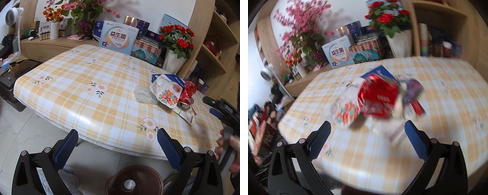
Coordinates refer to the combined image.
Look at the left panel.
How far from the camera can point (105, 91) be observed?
28.1cm

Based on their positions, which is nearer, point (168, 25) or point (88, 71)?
point (88, 71)

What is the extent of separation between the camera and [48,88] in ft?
0.73

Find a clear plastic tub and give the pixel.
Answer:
(143,94)

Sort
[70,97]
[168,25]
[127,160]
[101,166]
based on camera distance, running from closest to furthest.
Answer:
[70,97]
[101,166]
[127,160]
[168,25]

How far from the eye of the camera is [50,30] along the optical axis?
0.68m

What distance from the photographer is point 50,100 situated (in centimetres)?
20.0

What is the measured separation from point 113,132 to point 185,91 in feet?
0.87

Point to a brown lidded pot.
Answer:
[134, 185]

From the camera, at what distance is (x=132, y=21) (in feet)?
2.05

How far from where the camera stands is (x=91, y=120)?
0.20 m

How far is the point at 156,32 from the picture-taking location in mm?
765

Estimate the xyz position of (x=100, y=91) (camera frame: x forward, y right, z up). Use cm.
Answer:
(27.5, -5.7, 1.8)

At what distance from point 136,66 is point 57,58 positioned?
403 mm

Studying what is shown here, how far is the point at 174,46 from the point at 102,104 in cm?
60.9

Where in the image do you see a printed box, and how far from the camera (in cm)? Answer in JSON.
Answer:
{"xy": [119, 37], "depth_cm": 64.7}

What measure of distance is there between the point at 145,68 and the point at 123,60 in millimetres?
130

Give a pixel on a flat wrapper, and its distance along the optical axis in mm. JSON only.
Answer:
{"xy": [188, 116], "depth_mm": 295}

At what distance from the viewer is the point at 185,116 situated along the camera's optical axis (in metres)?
0.29

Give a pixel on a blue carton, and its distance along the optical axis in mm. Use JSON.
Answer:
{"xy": [170, 78], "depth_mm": 390}

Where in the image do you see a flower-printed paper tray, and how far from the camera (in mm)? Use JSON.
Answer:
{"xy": [167, 92], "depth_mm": 308}

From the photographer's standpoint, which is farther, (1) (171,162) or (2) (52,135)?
(2) (52,135)

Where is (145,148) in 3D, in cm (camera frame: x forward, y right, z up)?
(19.6, 5.8, -11.4)
